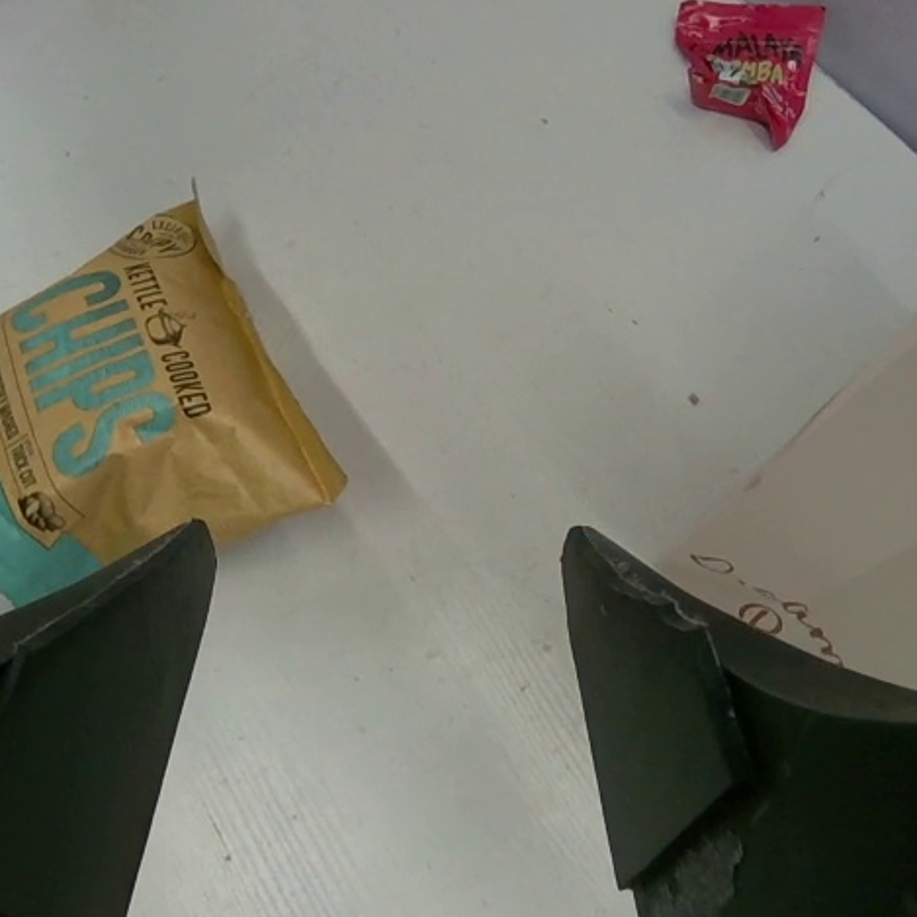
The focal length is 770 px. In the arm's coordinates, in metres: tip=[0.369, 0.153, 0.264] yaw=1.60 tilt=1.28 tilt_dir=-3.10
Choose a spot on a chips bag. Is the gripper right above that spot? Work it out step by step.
Chips bag: at (120, 409)
Where the gripper would land: (420, 683)
Gap right in the picture ≈ -0.127 m
Gap up in the picture ≈ 0.101 m
Picture right, in the arm's axes = (cos(yaw), sin(yaw)) = (cos(1.60), sin(1.60)) = (-0.029, 1.000)
Picture up, in the arm's axes = (-sin(yaw), cos(yaw)) = (-1.000, -0.029)
Move = gap right × picture right + gap up × picture up = -0.127 × (-0.029, 1.000) + 0.101 × (-1.000, -0.029) = (-0.097, -0.130) m
New position = tip + move = (0.369, 0.153) + (-0.097, -0.130) = (0.272, 0.023) m
Distance to move = √((-0.097)² + (-0.130)²) = 0.162 m
Lined up (within 0.02 m)? 0.162 ≥ 0.02, so no
